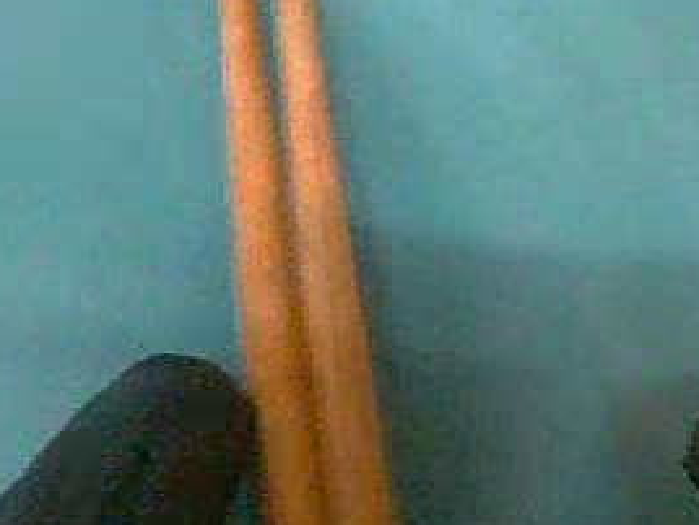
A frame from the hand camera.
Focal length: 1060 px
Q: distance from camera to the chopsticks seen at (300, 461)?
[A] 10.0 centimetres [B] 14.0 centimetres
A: [A]
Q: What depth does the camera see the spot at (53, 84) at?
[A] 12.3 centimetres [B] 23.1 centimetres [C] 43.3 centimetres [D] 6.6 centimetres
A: [A]
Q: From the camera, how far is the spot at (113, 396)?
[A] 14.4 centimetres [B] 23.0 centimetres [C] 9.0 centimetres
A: [C]
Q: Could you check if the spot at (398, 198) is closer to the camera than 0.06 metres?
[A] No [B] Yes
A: [A]
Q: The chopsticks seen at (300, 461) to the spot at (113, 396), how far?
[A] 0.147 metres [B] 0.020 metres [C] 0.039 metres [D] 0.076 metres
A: [B]
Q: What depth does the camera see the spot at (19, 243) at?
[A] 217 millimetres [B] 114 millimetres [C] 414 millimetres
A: [B]
